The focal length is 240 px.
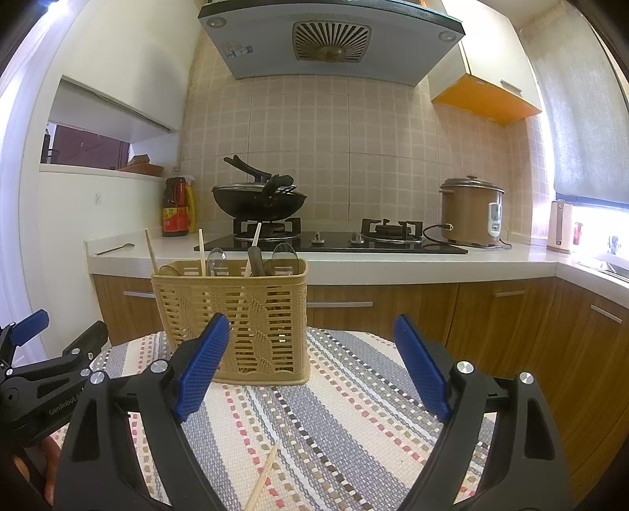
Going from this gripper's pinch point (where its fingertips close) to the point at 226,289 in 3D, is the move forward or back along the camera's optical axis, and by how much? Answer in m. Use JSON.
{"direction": "forward", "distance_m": 0.105}

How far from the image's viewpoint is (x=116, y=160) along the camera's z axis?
3.132ft

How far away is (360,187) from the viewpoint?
1020mm

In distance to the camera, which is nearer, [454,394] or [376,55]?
[454,394]

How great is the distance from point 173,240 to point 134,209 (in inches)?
7.79

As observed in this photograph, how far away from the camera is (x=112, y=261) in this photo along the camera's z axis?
467 millimetres

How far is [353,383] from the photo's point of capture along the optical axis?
0.878ft

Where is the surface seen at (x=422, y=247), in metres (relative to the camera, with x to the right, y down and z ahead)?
(0.298, -0.023, 0.613)

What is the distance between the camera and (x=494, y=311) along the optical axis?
1.708ft

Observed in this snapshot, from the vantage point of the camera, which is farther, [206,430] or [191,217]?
[191,217]

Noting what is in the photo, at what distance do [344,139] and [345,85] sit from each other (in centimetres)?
29.0

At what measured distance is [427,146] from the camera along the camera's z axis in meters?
0.979

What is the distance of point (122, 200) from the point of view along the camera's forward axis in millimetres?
617

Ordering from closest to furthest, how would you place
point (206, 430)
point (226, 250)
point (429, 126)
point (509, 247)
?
point (206, 430) < point (226, 250) < point (509, 247) < point (429, 126)

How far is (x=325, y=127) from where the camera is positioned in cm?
96.5

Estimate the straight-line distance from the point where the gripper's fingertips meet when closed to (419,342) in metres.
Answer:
0.059

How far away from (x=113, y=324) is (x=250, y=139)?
909 millimetres

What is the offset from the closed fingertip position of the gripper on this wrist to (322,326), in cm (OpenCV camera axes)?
(2.1, 11.6, 38.0)

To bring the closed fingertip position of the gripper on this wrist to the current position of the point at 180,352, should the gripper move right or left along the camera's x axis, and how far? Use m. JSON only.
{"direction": "left", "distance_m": 0.054}

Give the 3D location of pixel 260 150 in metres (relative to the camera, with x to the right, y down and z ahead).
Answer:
(-0.231, -0.466, 0.981)

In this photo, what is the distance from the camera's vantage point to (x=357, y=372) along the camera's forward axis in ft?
0.949

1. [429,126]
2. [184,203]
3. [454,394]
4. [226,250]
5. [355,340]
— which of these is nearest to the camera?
[454,394]

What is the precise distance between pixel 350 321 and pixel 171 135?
3.707 feet

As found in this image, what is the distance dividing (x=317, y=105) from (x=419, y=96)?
1.713 feet

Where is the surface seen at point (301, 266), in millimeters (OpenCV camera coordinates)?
(-13, 13, 286)

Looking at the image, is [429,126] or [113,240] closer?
[113,240]

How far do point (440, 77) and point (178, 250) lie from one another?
50.33 inches
